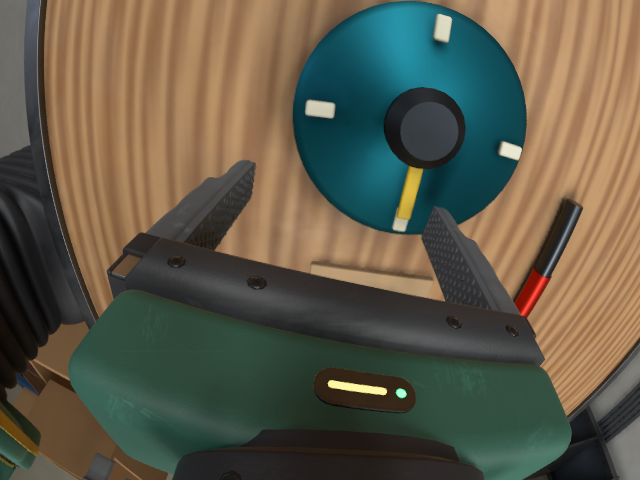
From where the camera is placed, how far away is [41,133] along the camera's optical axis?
0.723 ft

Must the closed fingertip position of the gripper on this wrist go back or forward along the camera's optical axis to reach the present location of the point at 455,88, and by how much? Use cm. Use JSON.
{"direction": "back", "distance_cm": 2.0}

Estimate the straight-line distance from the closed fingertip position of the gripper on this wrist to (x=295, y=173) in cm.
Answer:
7.5

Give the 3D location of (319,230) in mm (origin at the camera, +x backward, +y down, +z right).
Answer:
(-268, -8, 0)

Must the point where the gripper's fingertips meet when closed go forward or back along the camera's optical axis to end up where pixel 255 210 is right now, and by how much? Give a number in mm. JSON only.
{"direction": "forward", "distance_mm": 79}

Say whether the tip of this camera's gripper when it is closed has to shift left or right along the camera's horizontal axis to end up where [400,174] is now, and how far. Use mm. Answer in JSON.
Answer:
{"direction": "right", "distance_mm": 40}

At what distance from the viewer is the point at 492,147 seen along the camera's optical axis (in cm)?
18.2

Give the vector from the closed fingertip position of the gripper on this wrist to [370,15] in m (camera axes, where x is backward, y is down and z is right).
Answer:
(0.033, -0.113, 0.017)

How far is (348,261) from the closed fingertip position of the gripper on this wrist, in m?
0.109

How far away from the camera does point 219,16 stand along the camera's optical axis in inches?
7.11

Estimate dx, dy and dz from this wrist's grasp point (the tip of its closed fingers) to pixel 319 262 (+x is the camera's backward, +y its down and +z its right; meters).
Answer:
(-0.099, 0.045, -0.014)

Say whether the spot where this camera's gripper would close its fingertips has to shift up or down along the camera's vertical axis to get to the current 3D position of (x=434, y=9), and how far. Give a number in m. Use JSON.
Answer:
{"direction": "up", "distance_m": 0.120}

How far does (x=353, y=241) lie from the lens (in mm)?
271

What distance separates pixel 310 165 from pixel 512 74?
15.6cm

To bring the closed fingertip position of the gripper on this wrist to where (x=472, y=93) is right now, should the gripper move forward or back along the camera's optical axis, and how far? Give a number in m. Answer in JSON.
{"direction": "back", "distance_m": 0.019}

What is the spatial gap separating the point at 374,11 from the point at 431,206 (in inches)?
5.46

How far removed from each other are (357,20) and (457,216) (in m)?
0.154

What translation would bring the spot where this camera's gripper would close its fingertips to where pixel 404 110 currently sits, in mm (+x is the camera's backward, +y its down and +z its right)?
(23, -50, 35)

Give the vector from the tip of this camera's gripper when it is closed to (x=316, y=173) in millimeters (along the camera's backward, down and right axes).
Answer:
(-22, -22, -16)

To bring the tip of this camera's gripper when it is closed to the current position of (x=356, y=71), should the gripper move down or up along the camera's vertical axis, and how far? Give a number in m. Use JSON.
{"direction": "up", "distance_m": 0.080}
